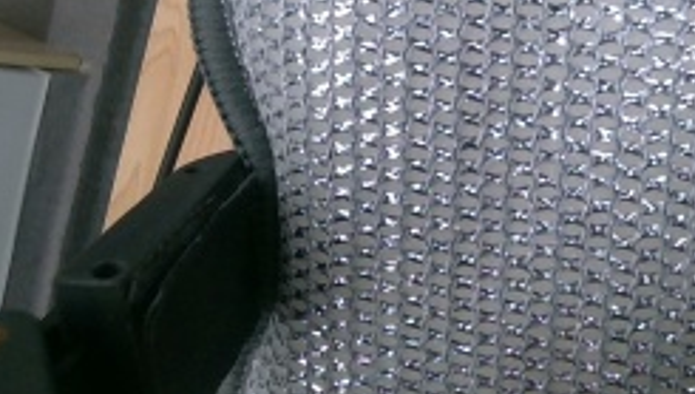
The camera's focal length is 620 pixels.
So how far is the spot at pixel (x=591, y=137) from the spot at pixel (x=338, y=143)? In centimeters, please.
3.2 cm

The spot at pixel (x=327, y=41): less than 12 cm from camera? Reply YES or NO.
YES

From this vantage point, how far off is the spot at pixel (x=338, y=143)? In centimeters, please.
8.0 cm

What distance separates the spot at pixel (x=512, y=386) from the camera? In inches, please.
3.2 in

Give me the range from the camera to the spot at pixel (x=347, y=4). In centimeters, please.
7.5 cm

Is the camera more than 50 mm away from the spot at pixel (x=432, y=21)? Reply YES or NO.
YES

